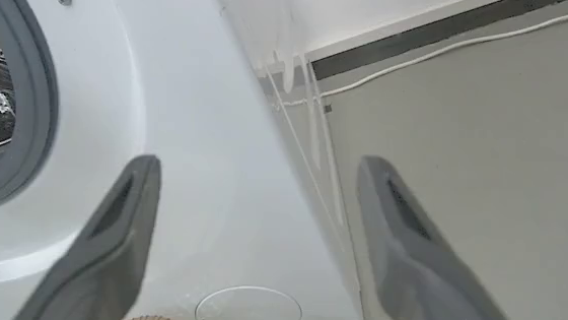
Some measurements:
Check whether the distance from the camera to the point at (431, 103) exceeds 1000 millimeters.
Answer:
no
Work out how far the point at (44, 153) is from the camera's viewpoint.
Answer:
40.8 centimeters, roughly.
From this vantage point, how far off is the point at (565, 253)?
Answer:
Estimated at 58.0 centimeters.
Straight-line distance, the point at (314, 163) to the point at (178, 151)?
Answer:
The distance is about 19.6 centimeters.
